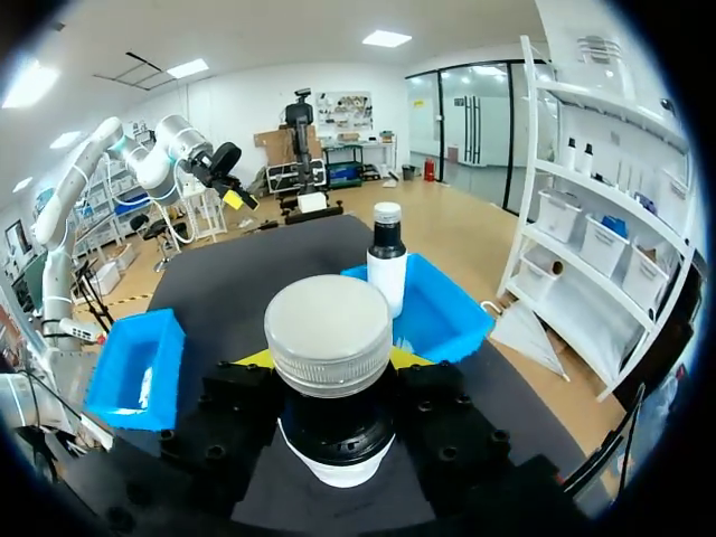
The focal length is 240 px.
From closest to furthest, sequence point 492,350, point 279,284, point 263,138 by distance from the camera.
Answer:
1. point 492,350
2. point 279,284
3. point 263,138

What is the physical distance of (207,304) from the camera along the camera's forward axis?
18.48 inches

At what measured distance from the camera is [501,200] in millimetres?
2958

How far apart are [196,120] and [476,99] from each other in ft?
15.25

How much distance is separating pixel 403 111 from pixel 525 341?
4773mm

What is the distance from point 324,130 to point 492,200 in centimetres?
318.9

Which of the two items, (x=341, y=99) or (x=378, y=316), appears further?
(x=341, y=99)

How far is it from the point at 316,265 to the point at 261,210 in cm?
305.6

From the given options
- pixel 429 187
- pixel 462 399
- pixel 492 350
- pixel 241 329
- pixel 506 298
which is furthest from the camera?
pixel 429 187

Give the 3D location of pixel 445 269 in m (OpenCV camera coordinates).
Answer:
(0.844, 0.060, 1.861)

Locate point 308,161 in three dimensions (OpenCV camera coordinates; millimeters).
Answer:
(-406, -1109, 2435)

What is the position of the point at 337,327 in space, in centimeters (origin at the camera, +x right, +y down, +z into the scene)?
(-0.2, 2.1, 7.5)

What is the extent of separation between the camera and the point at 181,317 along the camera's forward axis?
1.422 feet

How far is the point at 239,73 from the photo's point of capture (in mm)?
2814

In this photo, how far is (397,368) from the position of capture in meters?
0.09

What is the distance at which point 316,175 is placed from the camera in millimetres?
3568

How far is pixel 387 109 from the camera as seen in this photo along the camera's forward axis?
4031 mm

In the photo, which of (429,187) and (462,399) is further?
(429,187)

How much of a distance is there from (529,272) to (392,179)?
3.48 metres

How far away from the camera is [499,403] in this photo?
0.788 ft

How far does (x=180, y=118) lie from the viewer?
42.8cm

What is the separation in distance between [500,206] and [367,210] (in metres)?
2.11

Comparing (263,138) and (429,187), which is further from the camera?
(429,187)
